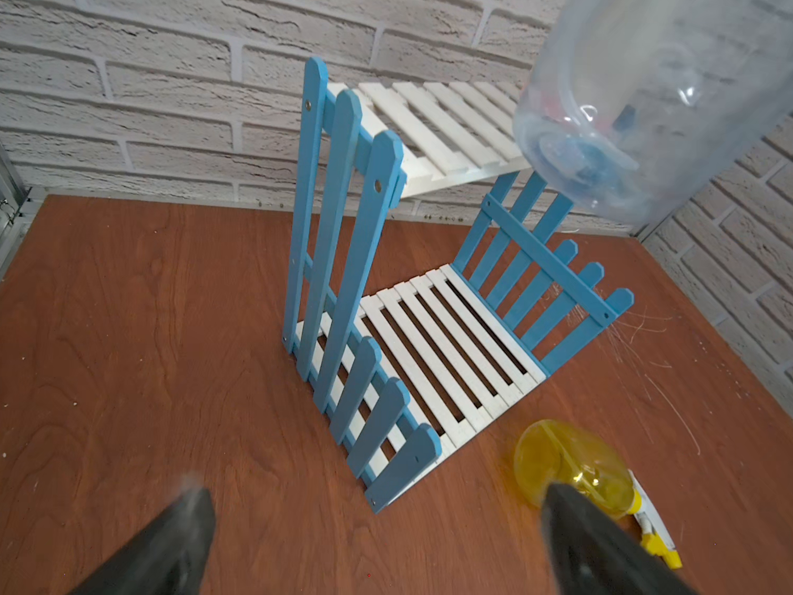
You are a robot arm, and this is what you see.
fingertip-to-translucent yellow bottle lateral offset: Right 6.9 inches
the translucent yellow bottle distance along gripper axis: 7.3 inches
